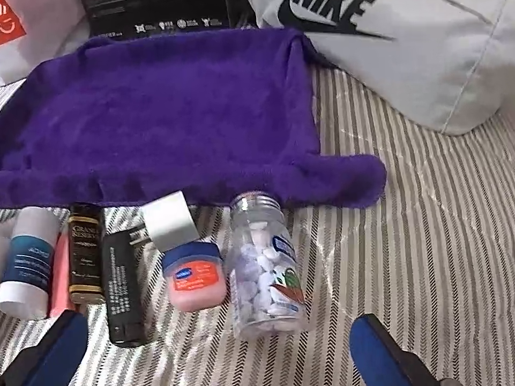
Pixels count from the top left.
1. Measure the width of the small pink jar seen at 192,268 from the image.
1.3 inches
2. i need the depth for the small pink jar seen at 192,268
7.3 inches
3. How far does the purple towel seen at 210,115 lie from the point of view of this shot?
11.0 inches
